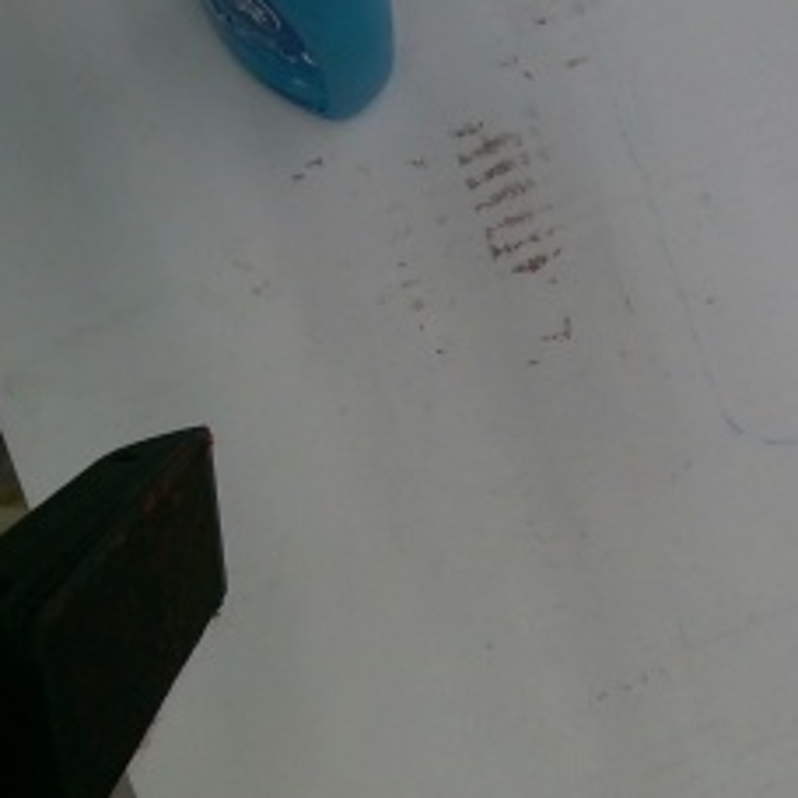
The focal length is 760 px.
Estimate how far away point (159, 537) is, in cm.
7.9
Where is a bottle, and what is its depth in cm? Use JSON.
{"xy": [309, 40], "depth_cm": 27.7}
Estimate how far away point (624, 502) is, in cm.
35.1
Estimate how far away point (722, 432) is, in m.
0.356
